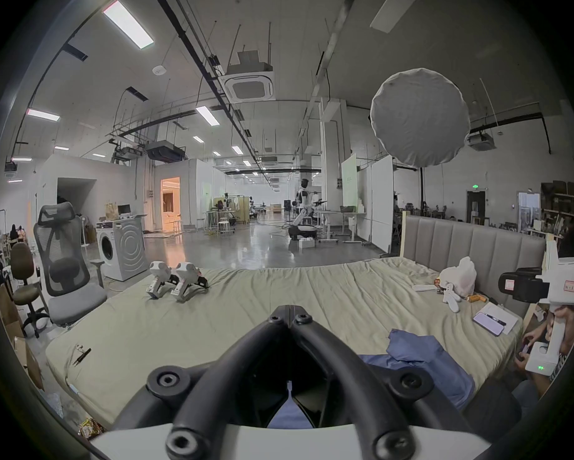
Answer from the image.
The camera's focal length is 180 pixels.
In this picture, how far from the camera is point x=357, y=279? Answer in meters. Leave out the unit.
0.974
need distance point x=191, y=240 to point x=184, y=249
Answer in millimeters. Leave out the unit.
964
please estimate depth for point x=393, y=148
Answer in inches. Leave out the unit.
46.9
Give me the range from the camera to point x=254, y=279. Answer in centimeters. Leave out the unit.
103.7
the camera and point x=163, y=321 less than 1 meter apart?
yes
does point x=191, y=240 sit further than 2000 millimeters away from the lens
yes
